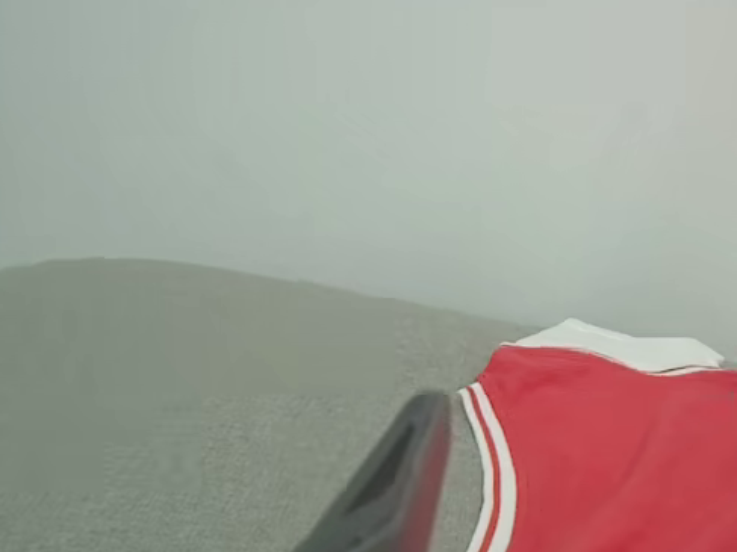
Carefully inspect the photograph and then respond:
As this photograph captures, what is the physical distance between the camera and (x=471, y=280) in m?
0.660

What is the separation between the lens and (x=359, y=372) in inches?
15.92

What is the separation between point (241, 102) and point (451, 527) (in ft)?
1.433

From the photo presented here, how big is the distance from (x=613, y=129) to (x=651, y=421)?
0.973 feet

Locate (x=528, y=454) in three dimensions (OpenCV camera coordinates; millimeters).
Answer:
(73, 84, 340)

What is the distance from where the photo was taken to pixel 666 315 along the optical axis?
638mm

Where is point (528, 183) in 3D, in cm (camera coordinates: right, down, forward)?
(13.1, -7.8, 61.7)

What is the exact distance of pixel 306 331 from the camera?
0.447 m

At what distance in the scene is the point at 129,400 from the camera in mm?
374

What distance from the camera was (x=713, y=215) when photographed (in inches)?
23.41

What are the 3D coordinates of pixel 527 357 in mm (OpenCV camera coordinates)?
(85, 45, 404)

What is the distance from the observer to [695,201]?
0.594m

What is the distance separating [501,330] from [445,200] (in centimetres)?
18.6

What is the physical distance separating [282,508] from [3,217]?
50.7 cm

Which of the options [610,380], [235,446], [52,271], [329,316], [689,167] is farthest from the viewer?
[689,167]

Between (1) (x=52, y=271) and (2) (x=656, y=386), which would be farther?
(1) (x=52, y=271)

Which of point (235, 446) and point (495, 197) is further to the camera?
point (495, 197)

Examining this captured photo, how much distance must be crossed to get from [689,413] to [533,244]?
280 millimetres

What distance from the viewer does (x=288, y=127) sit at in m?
0.641

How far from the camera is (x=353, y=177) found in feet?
2.117

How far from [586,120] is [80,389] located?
0.407 m

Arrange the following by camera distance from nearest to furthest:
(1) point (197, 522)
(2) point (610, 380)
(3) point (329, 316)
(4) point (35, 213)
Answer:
(1) point (197, 522) → (2) point (610, 380) → (3) point (329, 316) → (4) point (35, 213)

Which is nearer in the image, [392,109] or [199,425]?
[199,425]
